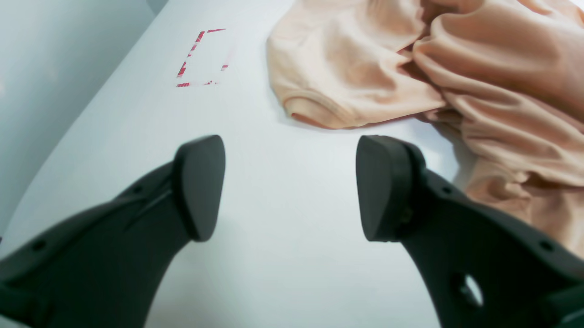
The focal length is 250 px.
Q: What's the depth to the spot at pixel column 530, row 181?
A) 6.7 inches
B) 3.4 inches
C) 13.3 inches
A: A
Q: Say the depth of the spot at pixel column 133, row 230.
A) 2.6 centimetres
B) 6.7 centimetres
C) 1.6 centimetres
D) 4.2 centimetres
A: B
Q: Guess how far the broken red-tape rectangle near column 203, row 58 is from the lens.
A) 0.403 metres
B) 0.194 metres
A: A
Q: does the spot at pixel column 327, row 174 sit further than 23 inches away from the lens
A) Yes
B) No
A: B
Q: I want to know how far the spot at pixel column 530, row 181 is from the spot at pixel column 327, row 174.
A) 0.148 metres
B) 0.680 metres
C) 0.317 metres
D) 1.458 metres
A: A
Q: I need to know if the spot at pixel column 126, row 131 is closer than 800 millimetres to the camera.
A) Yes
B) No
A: A
